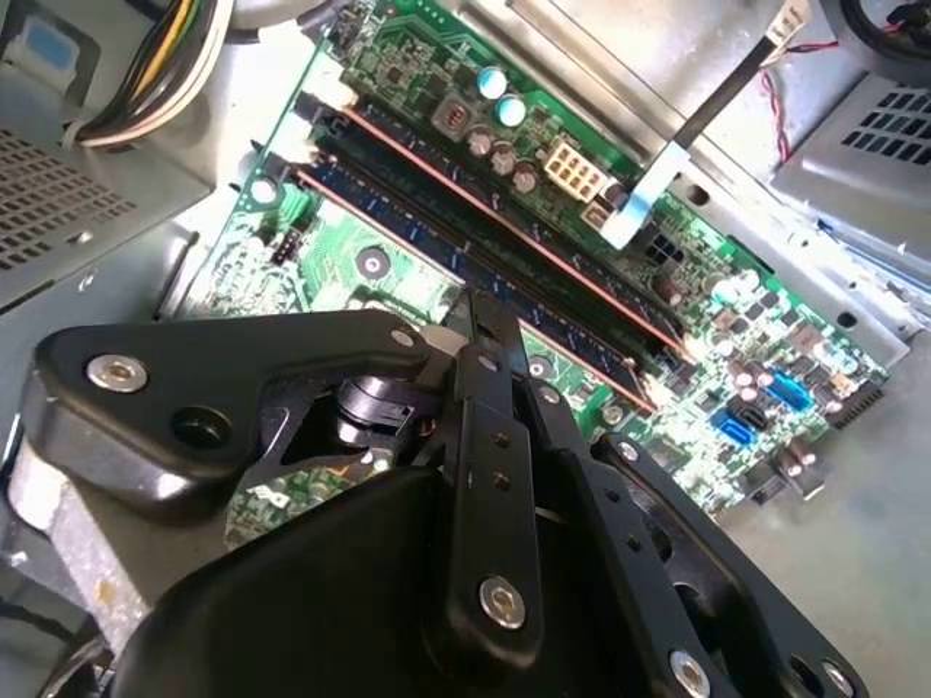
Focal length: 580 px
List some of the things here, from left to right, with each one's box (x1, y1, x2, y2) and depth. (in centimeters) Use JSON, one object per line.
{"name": "black cable", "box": [0, 598, 74, 641], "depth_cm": 20.1}
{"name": "perforated metal bracket", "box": [0, 128, 135, 273], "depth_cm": 14.3}
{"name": "multicolored wire bundle", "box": [64, 0, 234, 148], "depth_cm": 17.1}
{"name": "black cable", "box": [79, 0, 180, 140], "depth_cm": 17.0}
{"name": "green motherboard", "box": [182, 0, 886, 542], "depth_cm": 22.7}
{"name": "black cable", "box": [672, 36, 777, 150], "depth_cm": 16.8}
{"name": "red wire", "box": [759, 70, 791, 163], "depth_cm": 19.3}

